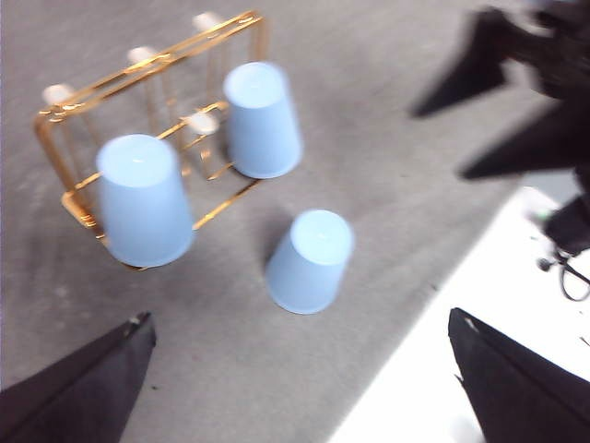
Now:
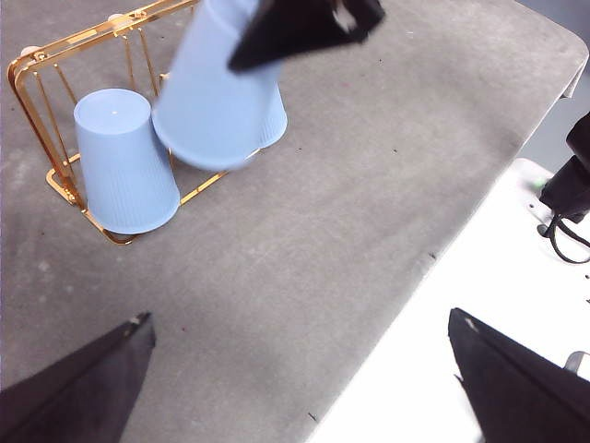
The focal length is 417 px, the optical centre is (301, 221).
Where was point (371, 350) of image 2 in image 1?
[372, 382]
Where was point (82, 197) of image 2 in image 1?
[97, 221]
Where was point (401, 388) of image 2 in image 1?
[398, 420]
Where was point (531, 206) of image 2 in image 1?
[533, 238]
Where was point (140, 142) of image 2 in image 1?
[163, 192]
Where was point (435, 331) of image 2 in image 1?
[433, 365]
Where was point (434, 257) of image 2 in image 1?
[435, 289]
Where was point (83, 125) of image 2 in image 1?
[107, 176]
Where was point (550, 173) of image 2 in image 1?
[555, 205]
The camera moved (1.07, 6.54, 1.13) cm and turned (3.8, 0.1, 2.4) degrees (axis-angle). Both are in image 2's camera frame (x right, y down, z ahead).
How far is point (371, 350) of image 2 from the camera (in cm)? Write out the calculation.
Same point in image 1: (372, 382)
Lens distortion: small
Corrected for the turn = (372, 382) rotated by (-3.8, -0.1, -2.4) degrees = (381, 411)
Parallax in y = 411 - 350 = 61 px
Pixels from centre = 411 - 221 = 190 px
Depth = (focal length * move down - pixels from centre * move ahead) / parallax = (417 * 6.54 - 190 * 1.13) / 61 = (2727.18 - 214.7) / 61 = 2512.48 / 61 = 41.2 cm
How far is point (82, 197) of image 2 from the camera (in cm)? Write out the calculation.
Same point in image 1: (97, 221)
Lens distortion: small
Corrected for the turn = (97, 221) rotated by (-3.8, -0.1, -2.4) degrees = (96, 257)
Parallax in y = 257 - 197 = 60 px
Pixels from centre = 257 - 221 = 36 px
Depth = (focal length * move down - pixels from centre * move ahead) / parallax = (417 * 6.54 - 36 * 1.13) / 60 = (2727.18 - 40.68) / 60 = 2686.5 / 60 = 44.8 cm
